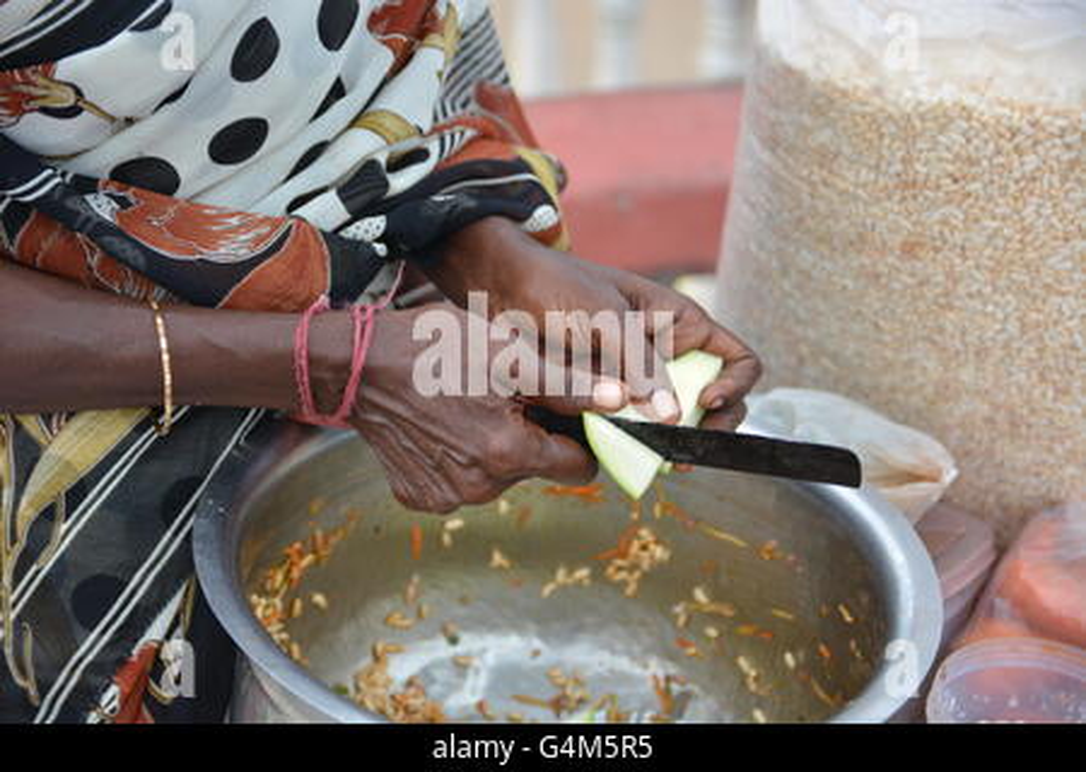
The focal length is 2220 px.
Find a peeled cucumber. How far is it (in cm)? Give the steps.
Location: (635, 452)
Opposite edges: (609, 474), (713, 355)
Size in pixels = sqrt((713 - 609)**2 + (474 - 355)**2) = 158 px
Physical size ~ 6.6 cm
Distance = focal length * physical size / size in pixels = 2220 * 6.6 / 158 = 92.7 cm
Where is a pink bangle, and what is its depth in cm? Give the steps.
Location: (355, 360)
Opposite edges: (307, 423), (401, 266)
Size in pixels = sqrt((401 - 307)**2 + (423 - 266)**2) = 183 px
Physical size ~ 7.7 cm
Distance = focal length * physical size / size in pixels = 2220 * 7.7 / 183 = 93.4 cm
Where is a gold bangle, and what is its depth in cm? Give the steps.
Location: (165, 372)
Opposite edges: (153, 297), (167, 433)
Size in pixels = sqrt((167 - 153)**2 + (433 - 297)**2) = 137 px
Physical size ~ 5.9 cm
Distance = focal length * physical size / size in pixels = 2220 * 5.9 / 137 = 95.6 cm
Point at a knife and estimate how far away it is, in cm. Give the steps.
Location: (725, 449)
Opposite edges: (527, 416), (862, 471)
Size in pixels = sqrt((862 - 527)**2 + (471 - 416)**2) = 339 px
Physical size ~ 14.3 cm
Distance = focal length * physical size / size in pixels = 2220 * 14.3 / 339 = 93.6 cm
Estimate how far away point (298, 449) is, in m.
1.03
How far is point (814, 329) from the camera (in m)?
1.15
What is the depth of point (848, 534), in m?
1.02
